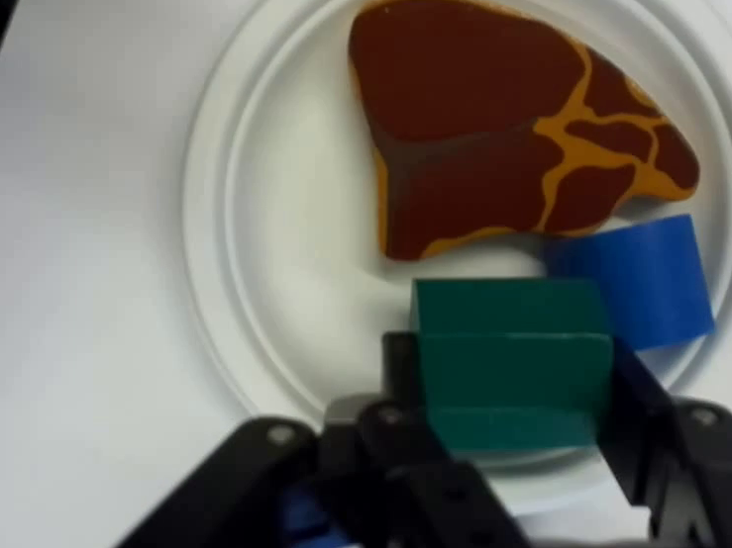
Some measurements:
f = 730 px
Operator: Estimate the distance that separates pixel 428,168 and pixel 559,430.
(A) 0.070 meters
(B) 0.105 meters
Robot: A
Operator: Figure out the depth difference between pixel 686,390 and the closer pixel 468,450
(A) 0.068 meters
(B) 0.135 meters
(C) 0.034 meters
(D) 0.270 meters
Robot: C
Operator: Measure the straight-line distance from pixel 686,390 to pixel 468,450.
(A) 0.070 meters
(B) 0.134 meters
Robot: A
Operator: Compare the depth of pixel 479,178 and pixel 559,430. Which is farther?
(A) pixel 479,178
(B) pixel 559,430
Robot: A
Operator: Quick check: how far is pixel 362,150 from pixel 479,178?
Robot: 0.030 meters
